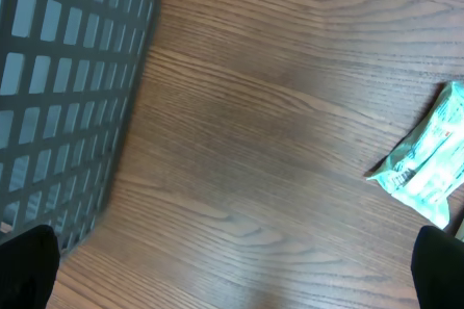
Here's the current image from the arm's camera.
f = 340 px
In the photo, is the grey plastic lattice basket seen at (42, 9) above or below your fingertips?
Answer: above
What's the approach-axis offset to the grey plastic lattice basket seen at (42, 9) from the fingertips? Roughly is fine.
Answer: 145 mm
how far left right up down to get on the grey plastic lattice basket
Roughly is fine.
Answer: left: 114 mm, up: 46 mm
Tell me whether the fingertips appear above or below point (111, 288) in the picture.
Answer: above
